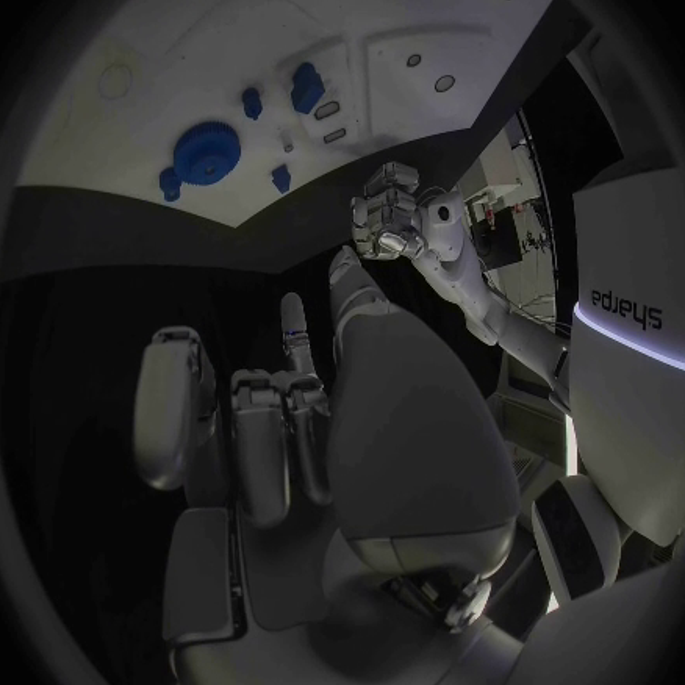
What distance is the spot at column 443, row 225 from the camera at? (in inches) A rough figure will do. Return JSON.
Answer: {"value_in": 12}
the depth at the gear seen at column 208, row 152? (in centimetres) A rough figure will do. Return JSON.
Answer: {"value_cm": 13}
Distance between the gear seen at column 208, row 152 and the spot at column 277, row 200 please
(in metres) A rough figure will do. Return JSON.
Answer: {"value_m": 0.17}
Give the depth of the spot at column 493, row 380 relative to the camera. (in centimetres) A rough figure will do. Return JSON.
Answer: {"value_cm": 137}
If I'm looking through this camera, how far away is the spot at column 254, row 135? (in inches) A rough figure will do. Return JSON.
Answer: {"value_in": 6}
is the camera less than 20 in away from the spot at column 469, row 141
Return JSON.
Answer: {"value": true}
